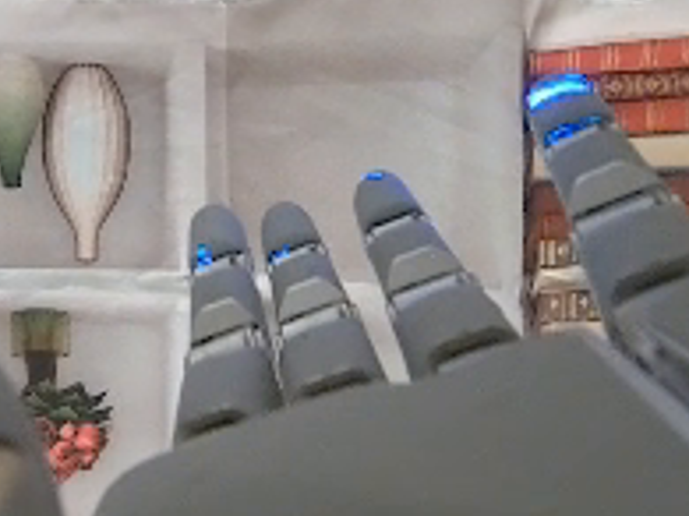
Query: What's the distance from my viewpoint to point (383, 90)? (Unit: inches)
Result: 20
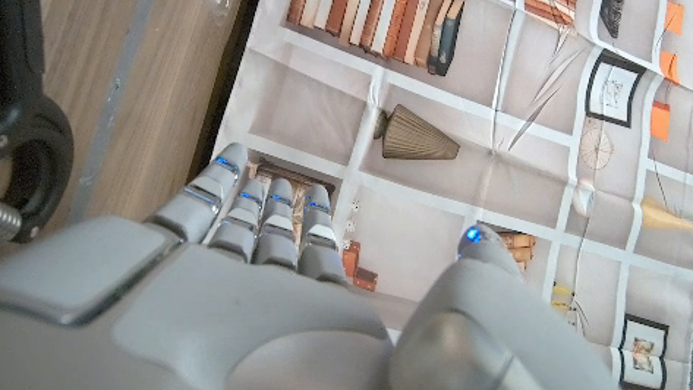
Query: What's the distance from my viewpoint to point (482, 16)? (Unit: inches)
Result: 20
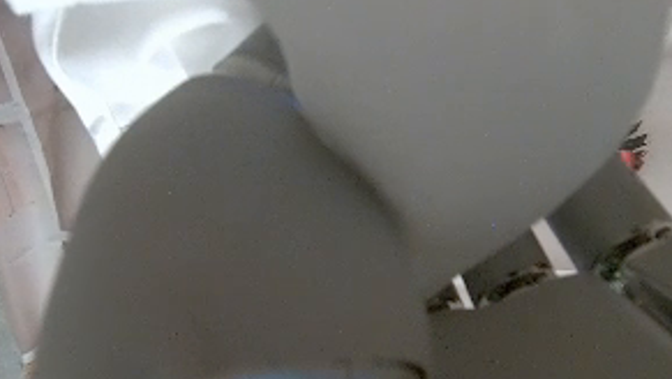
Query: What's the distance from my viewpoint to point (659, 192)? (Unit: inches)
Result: 17
